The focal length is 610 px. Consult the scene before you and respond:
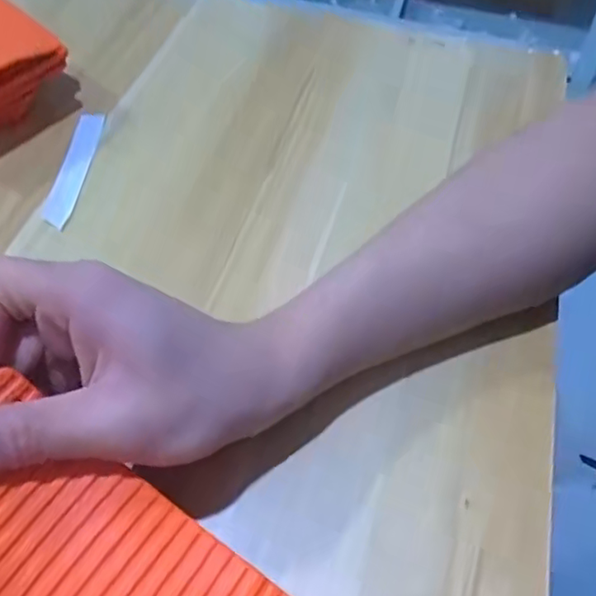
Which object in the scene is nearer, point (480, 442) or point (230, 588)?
point (230, 588)

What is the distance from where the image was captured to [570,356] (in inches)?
24.87

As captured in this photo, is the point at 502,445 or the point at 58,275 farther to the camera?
the point at 502,445

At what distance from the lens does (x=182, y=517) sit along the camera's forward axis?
226 millimetres

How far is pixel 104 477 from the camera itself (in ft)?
0.732

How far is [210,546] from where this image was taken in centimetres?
22.3

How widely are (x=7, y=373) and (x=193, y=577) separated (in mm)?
99

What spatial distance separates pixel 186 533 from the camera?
223mm

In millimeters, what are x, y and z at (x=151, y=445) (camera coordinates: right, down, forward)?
(-53, 53, 219)

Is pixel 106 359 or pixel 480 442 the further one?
pixel 480 442

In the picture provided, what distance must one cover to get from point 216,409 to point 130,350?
39 mm

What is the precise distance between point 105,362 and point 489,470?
0.582 ft

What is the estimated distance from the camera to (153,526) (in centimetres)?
22.2

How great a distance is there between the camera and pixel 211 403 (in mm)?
228

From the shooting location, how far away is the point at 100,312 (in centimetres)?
21.8

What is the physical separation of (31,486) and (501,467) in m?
0.200

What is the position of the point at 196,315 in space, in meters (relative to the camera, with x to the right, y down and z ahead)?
(-0.041, 0.007, 0.245)

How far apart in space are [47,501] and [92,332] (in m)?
0.062

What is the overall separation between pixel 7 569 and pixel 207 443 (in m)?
0.078

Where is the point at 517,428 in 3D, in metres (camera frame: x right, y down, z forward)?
(0.106, 0.063, 0.293)

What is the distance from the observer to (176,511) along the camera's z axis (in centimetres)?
22.6

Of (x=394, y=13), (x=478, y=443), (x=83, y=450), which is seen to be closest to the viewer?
(x=83, y=450)

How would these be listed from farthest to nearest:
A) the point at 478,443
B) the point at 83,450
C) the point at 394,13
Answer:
the point at 394,13 > the point at 478,443 > the point at 83,450
